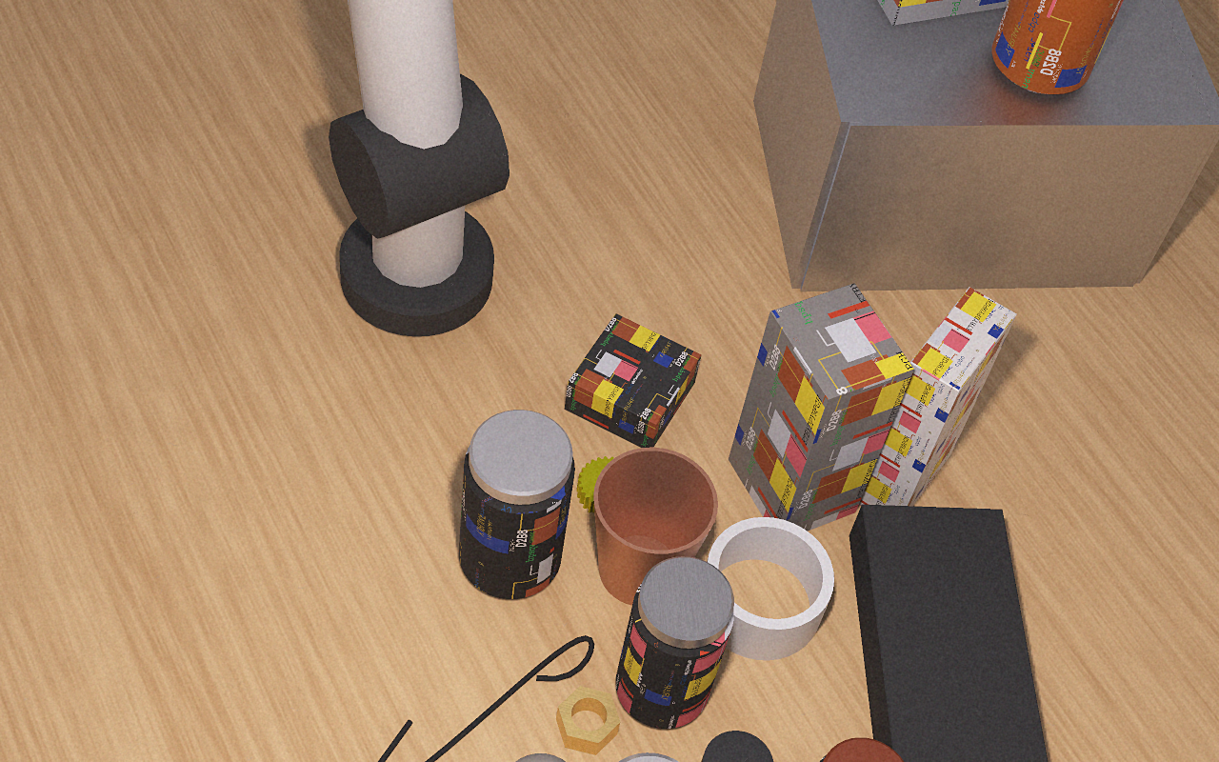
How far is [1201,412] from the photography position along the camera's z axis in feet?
4.71

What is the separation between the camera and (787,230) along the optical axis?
4.865 feet

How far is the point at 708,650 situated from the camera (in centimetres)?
113.1

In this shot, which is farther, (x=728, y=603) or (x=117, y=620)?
(x=117, y=620)

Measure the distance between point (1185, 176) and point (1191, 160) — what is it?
0.02 meters

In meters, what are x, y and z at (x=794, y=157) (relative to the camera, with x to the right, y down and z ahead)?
(0.155, -0.187, 1.451)

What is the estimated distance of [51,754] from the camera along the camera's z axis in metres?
1.17

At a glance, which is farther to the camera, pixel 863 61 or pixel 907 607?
pixel 863 61

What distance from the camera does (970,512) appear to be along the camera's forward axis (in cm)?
129.9

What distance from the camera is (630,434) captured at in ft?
4.44

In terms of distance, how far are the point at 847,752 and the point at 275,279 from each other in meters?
0.61

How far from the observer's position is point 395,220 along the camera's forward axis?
4.196 feet

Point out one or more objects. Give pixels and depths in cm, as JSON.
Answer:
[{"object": "box", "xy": [632, 382], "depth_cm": 134.7}]

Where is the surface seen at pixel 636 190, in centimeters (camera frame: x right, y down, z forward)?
(2.4, -16.6, 151.9)

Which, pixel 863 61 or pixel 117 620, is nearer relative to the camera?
pixel 117 620

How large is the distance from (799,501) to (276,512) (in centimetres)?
38.8

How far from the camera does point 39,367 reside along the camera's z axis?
134.8 centimetres

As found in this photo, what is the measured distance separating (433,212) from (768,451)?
0.31 meters
